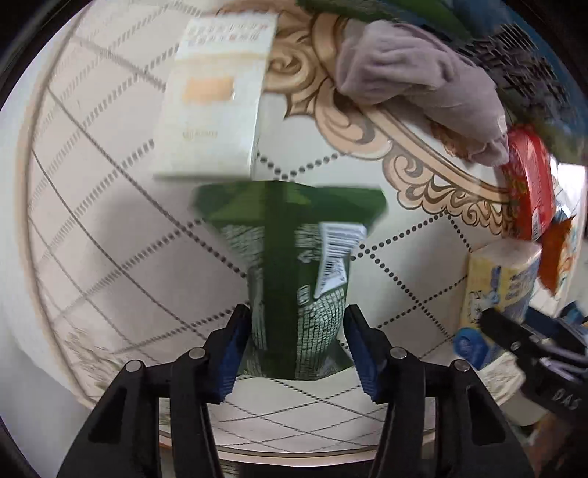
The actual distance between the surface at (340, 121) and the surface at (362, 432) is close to 295mm.
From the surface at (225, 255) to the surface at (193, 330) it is 58mm.
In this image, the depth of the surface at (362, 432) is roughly 189mm.
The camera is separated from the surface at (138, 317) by 125mm.
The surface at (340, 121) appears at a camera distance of 95mm.
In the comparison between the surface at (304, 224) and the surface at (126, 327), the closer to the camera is the surface at (304, 224).
